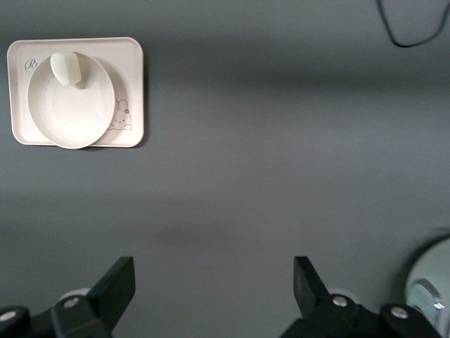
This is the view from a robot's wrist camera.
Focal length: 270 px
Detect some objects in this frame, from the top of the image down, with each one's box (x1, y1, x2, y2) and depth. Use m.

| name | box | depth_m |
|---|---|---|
| pink rectangular tray | [7, 37, 144, 147] | 0.556 |
| white oval block | [51, 51, 82, 85] | 0.527 |
| white round plate | [27, 53, 115, 149] | 0.585 |
| white round plate | [405, 239, 450, 337] | 0.454 |

